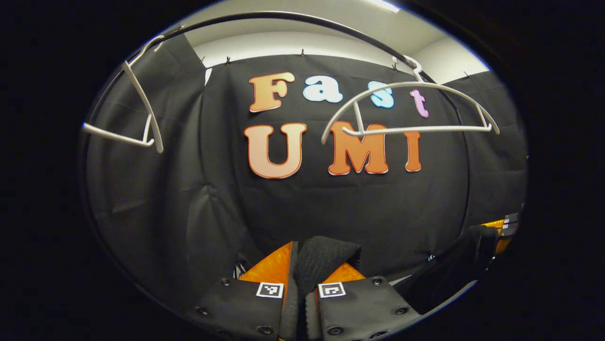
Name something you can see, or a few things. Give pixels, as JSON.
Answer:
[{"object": "black knitted garment", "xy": [326, 260]}, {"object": "black curved rail", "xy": [283, 15]}]

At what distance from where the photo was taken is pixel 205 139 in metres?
0.736

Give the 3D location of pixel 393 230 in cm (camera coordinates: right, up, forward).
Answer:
(55.8, -39.7, 73.1)

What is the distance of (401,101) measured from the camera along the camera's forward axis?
2.452 ft

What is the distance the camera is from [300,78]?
30.25 inches

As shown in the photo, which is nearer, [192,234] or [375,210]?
[192,234]

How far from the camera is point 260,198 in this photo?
805 millimetres

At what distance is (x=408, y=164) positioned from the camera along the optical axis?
0.723m

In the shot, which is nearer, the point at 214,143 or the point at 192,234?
the point at 192,234

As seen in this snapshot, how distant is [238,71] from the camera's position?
29.81 inches

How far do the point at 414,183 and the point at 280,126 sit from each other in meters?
0.864

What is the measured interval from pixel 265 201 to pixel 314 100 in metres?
0.707

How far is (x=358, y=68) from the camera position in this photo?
786mm

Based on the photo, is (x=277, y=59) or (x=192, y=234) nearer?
(x=192, y=234)

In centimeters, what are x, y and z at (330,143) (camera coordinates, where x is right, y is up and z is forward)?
(14.8, 17.2, 76.6)

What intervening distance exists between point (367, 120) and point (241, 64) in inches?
38.30

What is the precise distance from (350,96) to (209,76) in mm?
1002

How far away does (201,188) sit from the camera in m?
0.704
